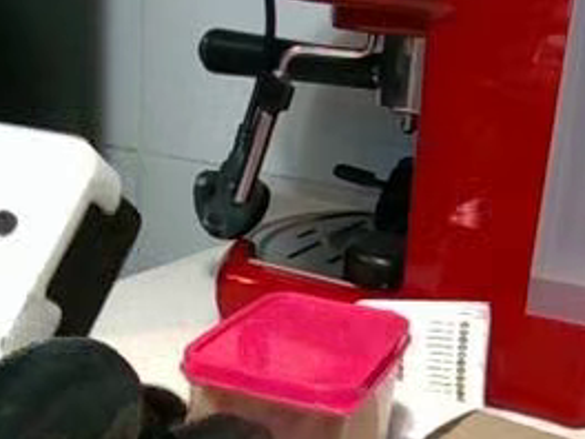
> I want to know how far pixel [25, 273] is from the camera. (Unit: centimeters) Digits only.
17.6
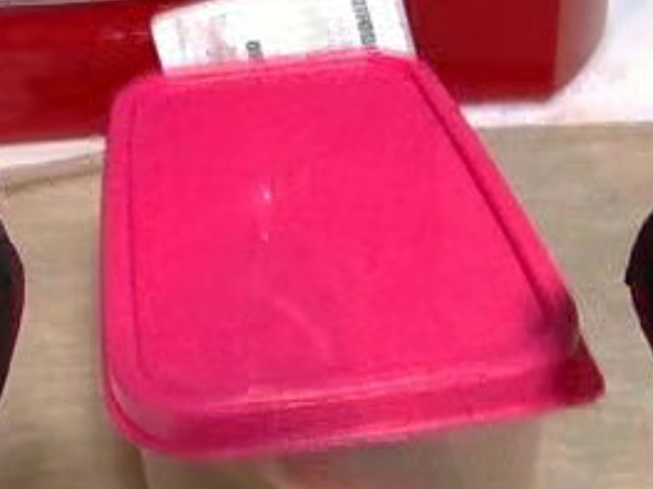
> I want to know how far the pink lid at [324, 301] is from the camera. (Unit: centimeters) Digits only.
13.9
